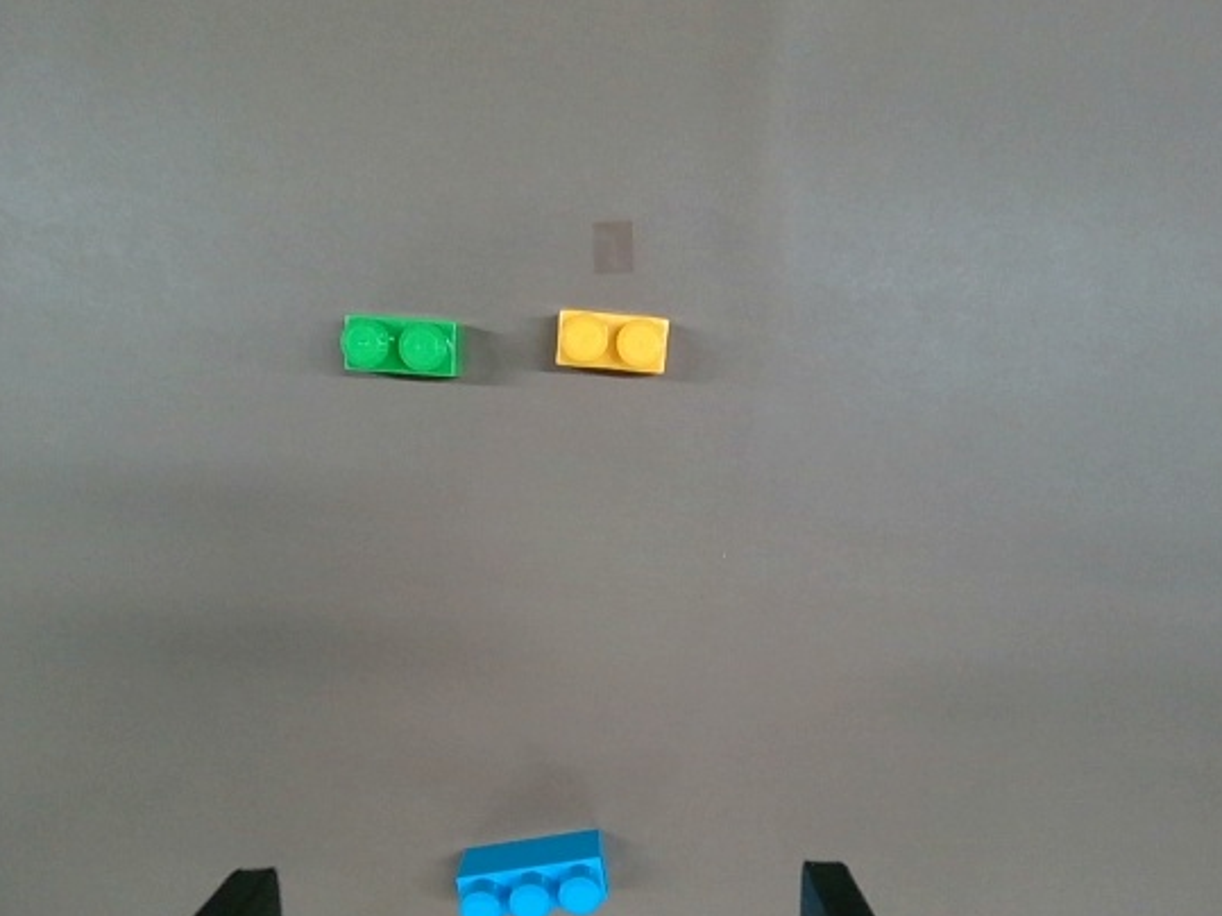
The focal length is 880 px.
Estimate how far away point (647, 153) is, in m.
0.514
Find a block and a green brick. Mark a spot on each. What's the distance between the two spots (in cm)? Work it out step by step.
Block: at (531, 878), depth ≈ 57.0 cm
Green brick: at (379, 345), depth ≈ 48.3 cm
Offset in the image plane ≈ 33.5 cm
Depth offset = 57.0 - 48.3 = 8.7 cm
Straight-line distance = √(offset in the image plane² + depth offset²) = √(33.5² + 8.7²) = 34.6 cm
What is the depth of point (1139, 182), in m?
0.521
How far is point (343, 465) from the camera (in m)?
0.547
